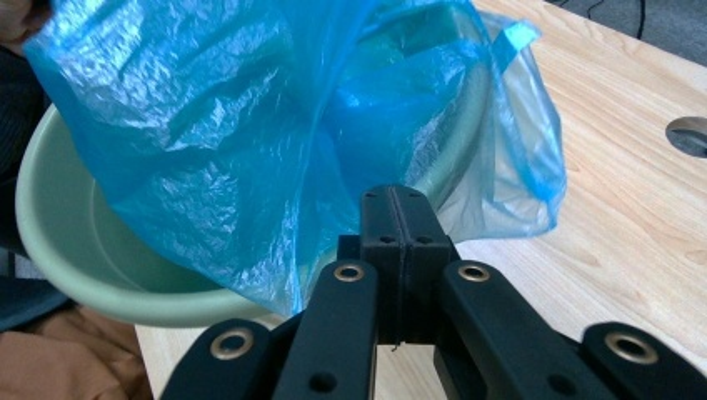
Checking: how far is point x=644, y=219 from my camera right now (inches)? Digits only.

11.6

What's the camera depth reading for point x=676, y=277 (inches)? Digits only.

10.5

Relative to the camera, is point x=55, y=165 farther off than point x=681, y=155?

no

